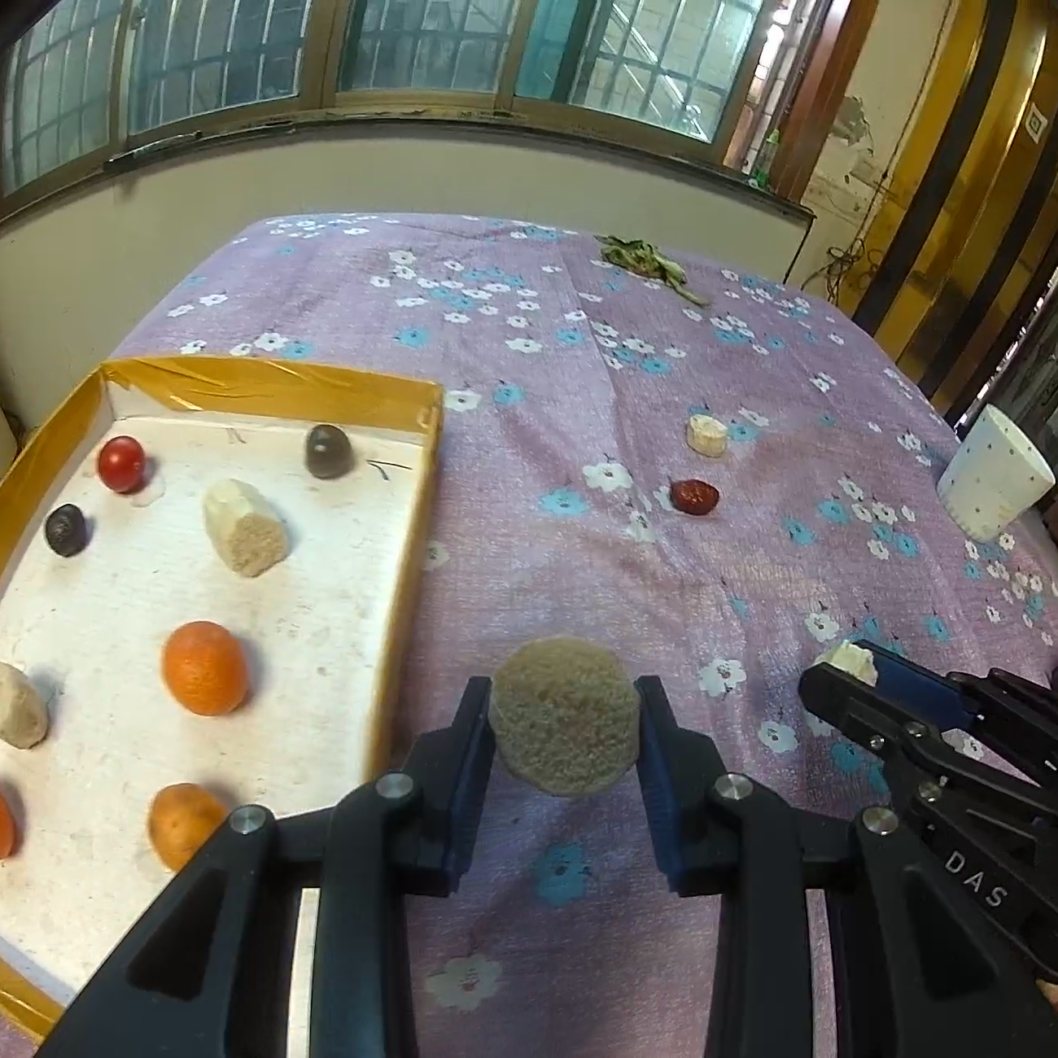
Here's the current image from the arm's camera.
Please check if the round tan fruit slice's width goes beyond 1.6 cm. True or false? true
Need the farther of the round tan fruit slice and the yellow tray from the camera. yellow tray
